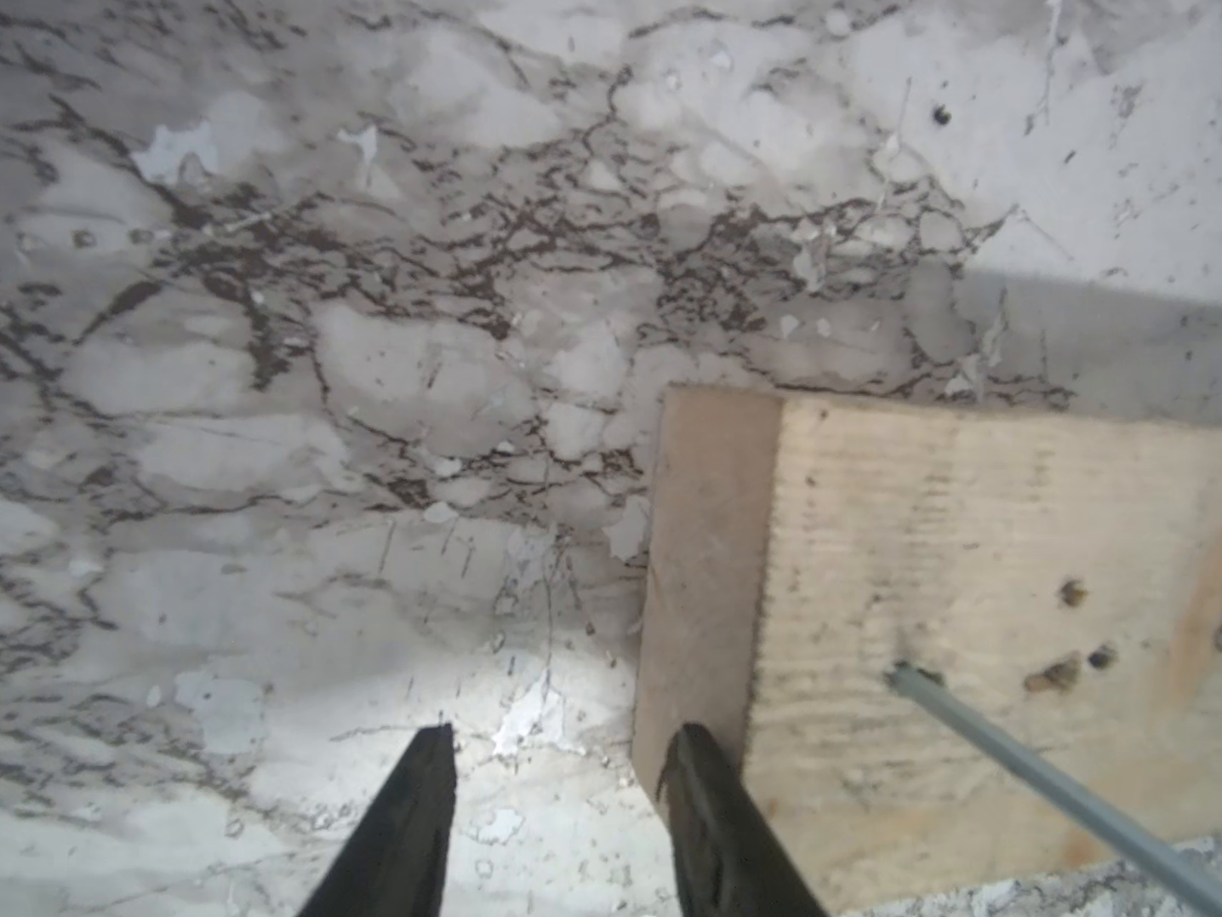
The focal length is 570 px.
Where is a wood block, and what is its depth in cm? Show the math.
Location: (995, 549)
Edges: (989, 881), (1021, 412)
Size in the image = √((1021 - 989)² + (881 - 412)²) = 470 px
Real size ≈ 7.8 cm
Distance = focal length × real size / size in the image = 570 × 7.8 / 470 = 9.5 cm
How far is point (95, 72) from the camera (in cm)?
8.8
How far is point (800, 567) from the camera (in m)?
0.084
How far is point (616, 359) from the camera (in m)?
0.115
